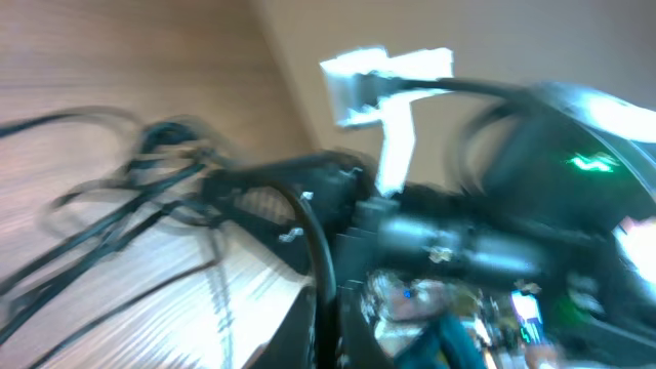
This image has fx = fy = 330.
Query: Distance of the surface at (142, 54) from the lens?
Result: 542 millimeters from the camera.
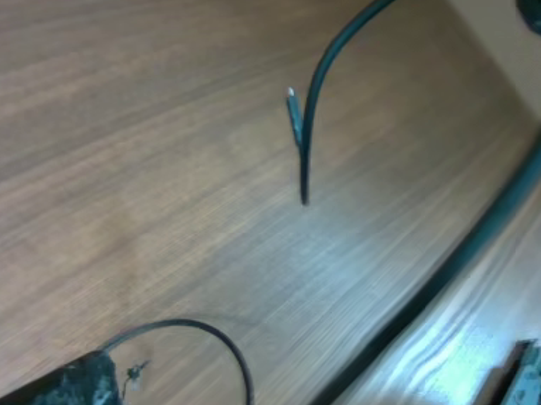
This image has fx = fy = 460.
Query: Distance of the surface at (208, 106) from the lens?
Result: 528 millimeters from the camera.
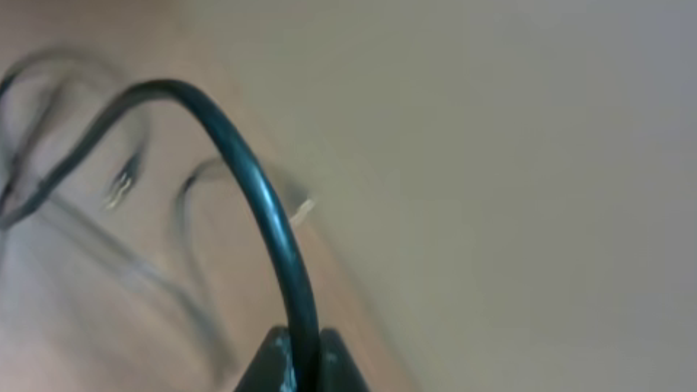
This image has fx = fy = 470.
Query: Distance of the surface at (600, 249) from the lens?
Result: 362 millimeters from the camera.
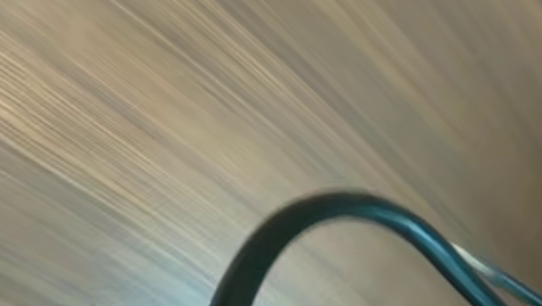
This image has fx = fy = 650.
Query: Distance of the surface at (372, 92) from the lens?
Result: 522 millimeters from the camera.
